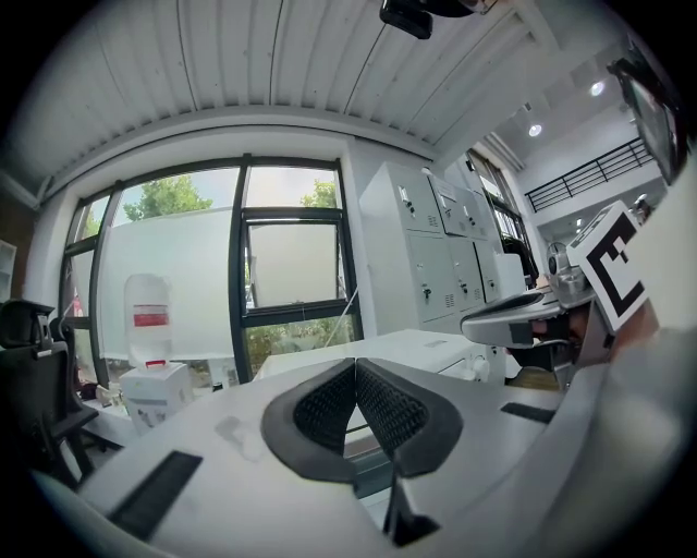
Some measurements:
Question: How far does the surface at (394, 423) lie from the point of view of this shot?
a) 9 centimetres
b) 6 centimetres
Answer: b) 6 centimetres

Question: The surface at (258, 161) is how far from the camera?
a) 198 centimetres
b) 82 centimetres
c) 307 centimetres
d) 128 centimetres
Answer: d) 128 centimetres

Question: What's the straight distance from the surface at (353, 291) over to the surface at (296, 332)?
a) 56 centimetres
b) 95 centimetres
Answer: a) 56 centimetres

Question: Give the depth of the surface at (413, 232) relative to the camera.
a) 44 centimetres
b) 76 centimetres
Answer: b) 76 centimetres

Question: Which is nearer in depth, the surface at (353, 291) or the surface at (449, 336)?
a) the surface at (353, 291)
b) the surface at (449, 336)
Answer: b) the surface at (449, 336)

